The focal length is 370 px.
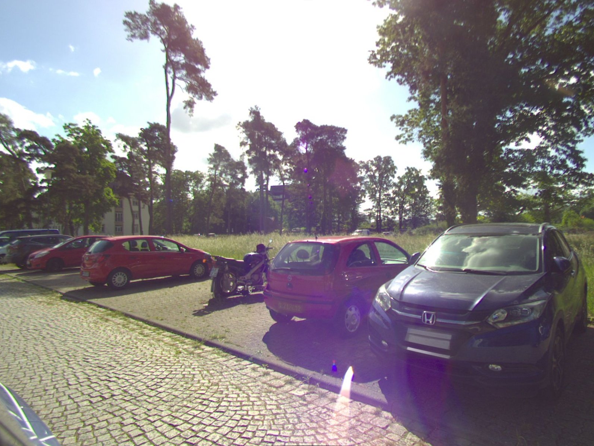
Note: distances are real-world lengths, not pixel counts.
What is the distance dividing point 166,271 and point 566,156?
25213 millimetres

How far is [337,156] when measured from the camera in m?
58.2

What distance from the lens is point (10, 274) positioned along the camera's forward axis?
60.2ft

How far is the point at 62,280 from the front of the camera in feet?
48.1

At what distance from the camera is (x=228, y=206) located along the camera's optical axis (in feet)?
260

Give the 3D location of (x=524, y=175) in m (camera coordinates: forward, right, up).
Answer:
(28.64, 18.01, 3.66)

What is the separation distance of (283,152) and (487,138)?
41071 millimetres

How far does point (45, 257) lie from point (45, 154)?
3769cm

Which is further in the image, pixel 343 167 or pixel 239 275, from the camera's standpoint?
pixel 343 167

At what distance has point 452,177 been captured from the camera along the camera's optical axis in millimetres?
21550

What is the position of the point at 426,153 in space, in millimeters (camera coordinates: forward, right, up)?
(27852, 9890, 5156)

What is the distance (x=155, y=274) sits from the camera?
1124 cm

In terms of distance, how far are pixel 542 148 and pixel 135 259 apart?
2611 centimetres

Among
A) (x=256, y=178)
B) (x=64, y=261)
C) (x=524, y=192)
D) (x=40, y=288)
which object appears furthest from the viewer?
(x=256, y=178)

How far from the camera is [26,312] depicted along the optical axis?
25.8ft

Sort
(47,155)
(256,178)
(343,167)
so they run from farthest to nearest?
1. (256,178)
2. (343,167)
3. (47,155)

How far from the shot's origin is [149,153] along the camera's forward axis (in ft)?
187

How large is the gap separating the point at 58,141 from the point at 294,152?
36.8 metres

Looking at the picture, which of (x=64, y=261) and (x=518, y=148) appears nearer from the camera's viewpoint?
(x=64, y=261)

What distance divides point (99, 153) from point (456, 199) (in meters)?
56.9

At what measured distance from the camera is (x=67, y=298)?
9988 millimetres

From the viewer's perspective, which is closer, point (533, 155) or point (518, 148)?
point (533, 155)

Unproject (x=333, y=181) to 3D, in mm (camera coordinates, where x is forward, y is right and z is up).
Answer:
(66594, 6732, 7334)
